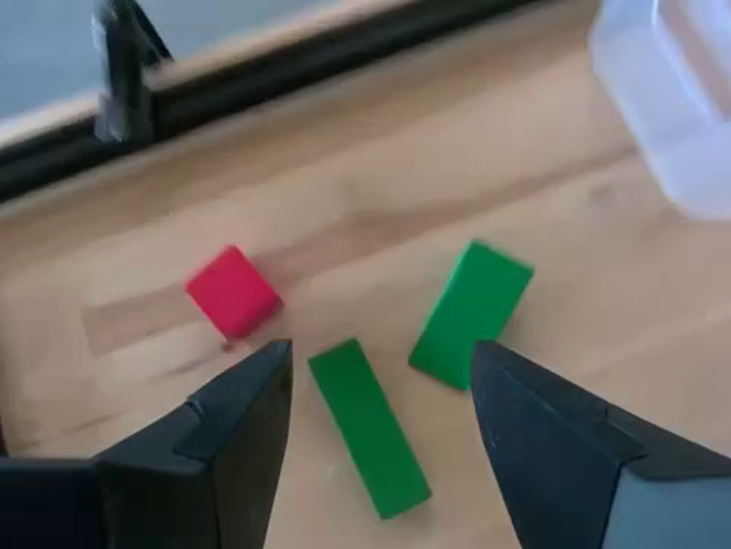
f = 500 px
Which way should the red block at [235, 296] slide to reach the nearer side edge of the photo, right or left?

left

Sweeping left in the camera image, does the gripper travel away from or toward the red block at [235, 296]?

toward

